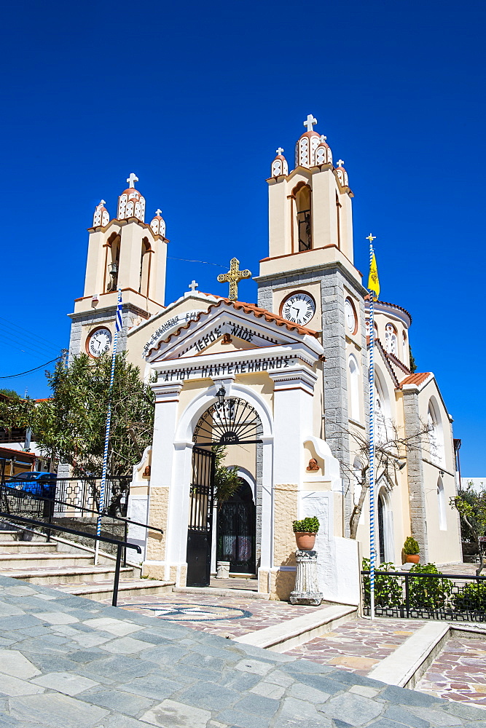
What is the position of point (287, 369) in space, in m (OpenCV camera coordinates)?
(0.91, 0.11, 12.30)

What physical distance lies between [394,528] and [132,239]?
14.3m

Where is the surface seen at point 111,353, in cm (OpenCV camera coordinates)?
(-444, -36, 2041)

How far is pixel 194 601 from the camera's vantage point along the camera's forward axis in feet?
35.2

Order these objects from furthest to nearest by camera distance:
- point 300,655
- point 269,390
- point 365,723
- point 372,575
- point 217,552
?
point 217,552
point 269,390
point 372,575
point 300,655
point 365,723

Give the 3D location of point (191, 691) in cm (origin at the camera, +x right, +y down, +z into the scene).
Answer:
(-40, 258, 474)

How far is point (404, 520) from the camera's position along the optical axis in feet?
73.7

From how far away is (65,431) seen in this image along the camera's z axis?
1723cm

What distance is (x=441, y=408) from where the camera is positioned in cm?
2831

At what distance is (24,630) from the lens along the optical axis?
5.58 meters

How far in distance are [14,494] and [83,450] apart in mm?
3118

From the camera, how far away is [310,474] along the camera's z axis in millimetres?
11844

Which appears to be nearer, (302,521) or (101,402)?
(302,521)

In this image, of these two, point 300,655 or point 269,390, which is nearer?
point 300,655

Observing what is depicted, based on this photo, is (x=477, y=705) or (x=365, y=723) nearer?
(x=365, y=723)

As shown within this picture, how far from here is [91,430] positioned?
55.5 feet

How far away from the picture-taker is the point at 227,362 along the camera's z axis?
13109 mm

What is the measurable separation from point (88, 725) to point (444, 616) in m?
8.33

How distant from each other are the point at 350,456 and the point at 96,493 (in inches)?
269

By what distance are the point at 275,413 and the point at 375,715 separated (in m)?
7.86

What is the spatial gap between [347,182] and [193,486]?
456 inches

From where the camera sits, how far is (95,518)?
14828 millimetres

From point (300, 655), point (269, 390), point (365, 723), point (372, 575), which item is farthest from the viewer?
point (269, 390)
